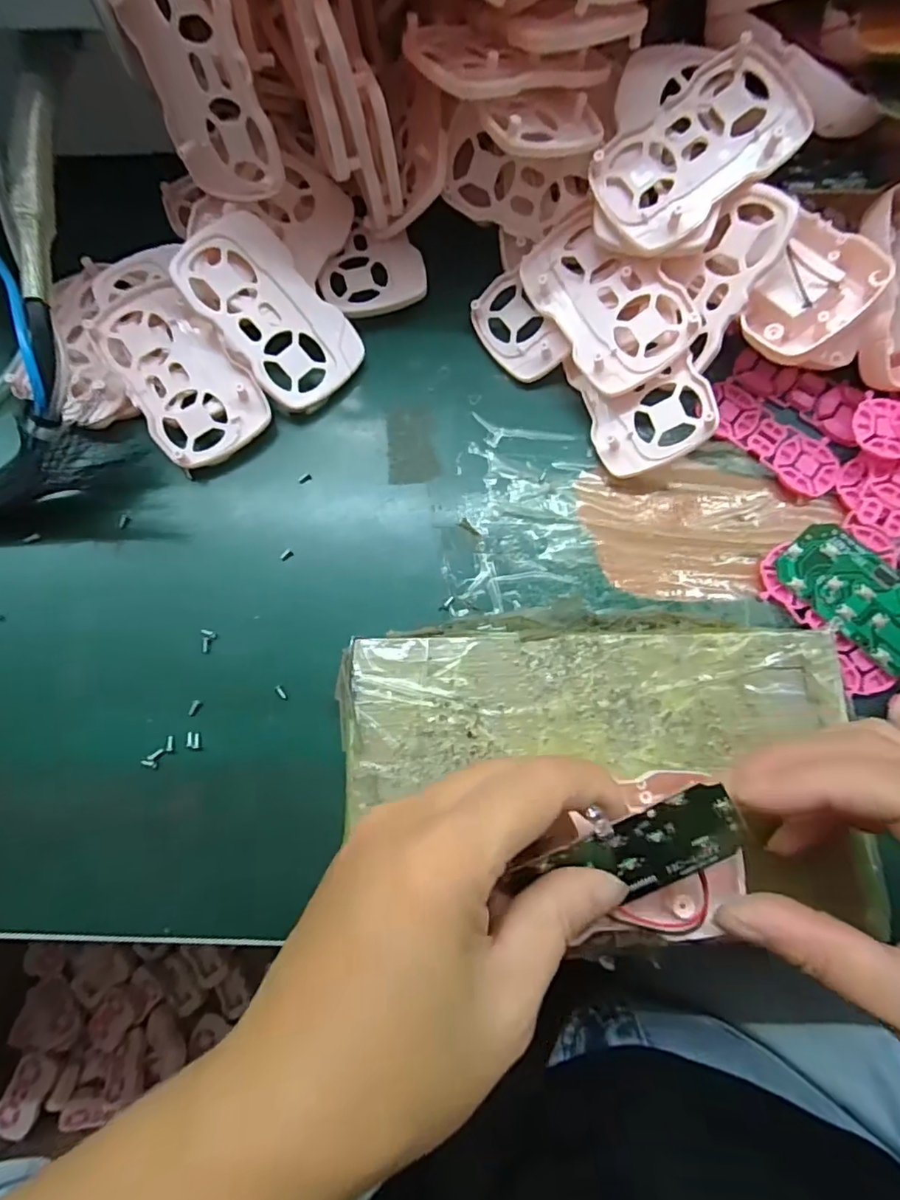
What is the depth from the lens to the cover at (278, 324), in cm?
27.0
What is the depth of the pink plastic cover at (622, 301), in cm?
26.8
